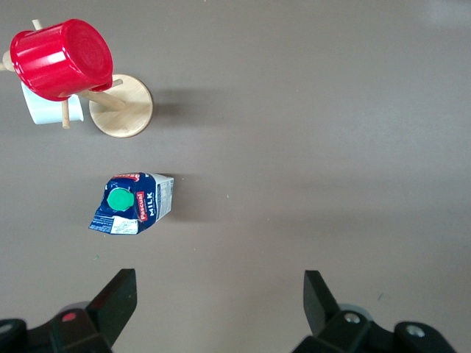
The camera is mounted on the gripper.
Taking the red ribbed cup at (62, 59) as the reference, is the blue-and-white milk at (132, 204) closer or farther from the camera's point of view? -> farther
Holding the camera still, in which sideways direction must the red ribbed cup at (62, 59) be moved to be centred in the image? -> right
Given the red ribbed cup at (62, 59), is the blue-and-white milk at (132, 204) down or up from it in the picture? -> down
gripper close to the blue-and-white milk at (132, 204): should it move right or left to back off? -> right
